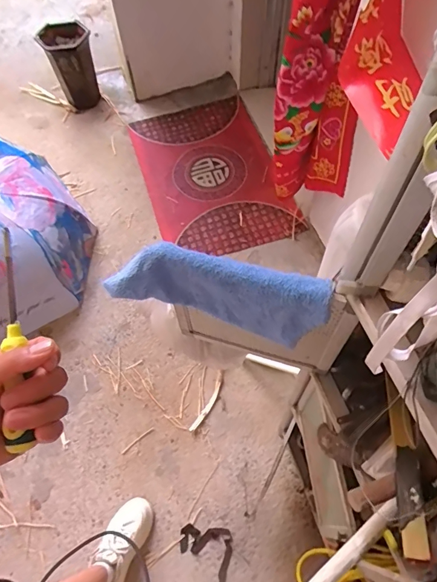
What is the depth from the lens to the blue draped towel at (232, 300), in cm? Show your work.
Opposite edges: (120, 269), (328, 317)
True size parallel to the image plane ≈ 29.2 cm
Size in the image = √((328 - 120)² + (317 - 269)²) = 213 px
Focal length ≈ 400 px
Depth = focal length × true size / size in the image = 400 × 29.2 / 213 = 54.8 cm
